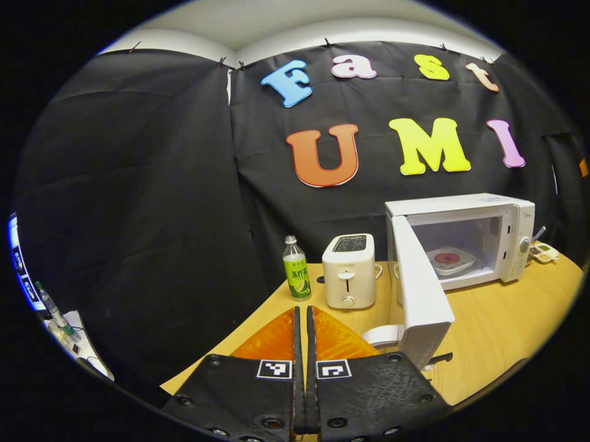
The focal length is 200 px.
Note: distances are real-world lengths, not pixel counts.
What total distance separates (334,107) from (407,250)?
793 mm

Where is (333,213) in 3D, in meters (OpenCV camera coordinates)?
(0.151, -0.032, 0.764)

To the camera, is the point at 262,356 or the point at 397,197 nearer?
the point at 262,356

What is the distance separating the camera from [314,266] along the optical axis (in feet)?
2.33

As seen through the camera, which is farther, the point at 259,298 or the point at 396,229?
the point at 259,298

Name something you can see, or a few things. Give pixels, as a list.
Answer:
- light wooden worktop (501, 319)
- clutter (61, 325)

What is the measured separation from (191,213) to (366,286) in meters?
0.64

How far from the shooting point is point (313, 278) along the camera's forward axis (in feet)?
2.02

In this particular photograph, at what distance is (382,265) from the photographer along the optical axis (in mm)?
603

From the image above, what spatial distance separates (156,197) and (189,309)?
491 mm

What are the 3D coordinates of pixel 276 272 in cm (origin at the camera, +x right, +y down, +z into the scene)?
(-8.8, 27.0, 87.1)

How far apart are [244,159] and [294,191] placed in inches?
10.77

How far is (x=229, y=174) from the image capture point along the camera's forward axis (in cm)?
77.3

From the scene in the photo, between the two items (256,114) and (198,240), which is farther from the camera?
(256,114)

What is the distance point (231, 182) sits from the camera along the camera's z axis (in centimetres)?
78.1

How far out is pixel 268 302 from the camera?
0.50m

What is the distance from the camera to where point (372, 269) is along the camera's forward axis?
15.26 inches

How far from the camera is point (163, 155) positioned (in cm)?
57.1
